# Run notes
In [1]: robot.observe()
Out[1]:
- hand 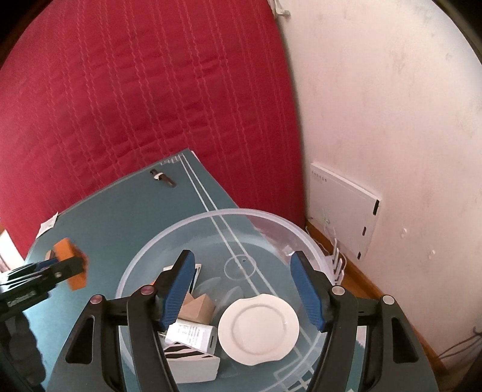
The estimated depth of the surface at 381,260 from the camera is 23 in.
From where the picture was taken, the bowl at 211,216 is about 10 in away.
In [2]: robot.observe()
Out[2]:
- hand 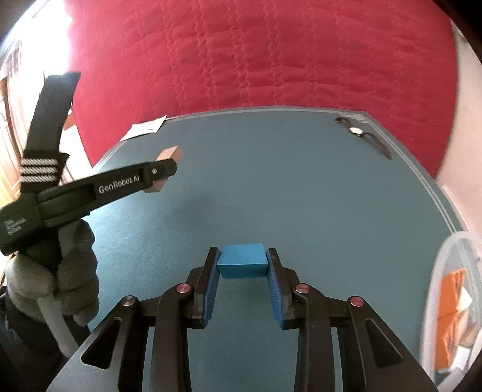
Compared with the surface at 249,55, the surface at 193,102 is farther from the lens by 4 in.
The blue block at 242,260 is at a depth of 4 in.
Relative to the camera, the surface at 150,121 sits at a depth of 20 in.
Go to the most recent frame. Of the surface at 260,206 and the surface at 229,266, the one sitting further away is the surface at 260,206.
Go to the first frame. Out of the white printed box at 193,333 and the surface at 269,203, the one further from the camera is the surface at 269,203.
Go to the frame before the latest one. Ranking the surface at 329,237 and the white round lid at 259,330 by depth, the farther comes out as the surface at 329,237.
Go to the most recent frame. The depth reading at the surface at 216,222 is 8 in.
